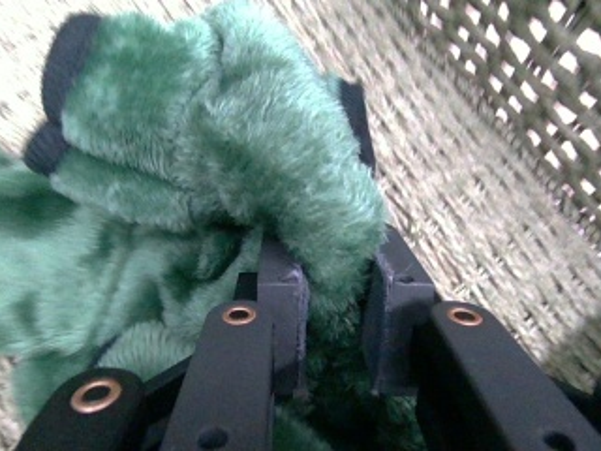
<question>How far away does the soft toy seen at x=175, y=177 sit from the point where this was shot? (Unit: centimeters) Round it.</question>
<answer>Roughly 10 cm.</answer>
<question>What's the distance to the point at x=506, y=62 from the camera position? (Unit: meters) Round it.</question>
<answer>Maybe 0.16 m.</answer>
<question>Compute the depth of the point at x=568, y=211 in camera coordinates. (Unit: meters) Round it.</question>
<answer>Roughly 0.18 m from the viewpoint.</answer>
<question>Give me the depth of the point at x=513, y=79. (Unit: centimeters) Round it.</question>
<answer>Estimated at 16 cm.</answer>
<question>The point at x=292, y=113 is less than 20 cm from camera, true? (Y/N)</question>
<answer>Y</answer>
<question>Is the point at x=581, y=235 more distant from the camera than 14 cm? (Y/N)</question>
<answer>Y</answer>
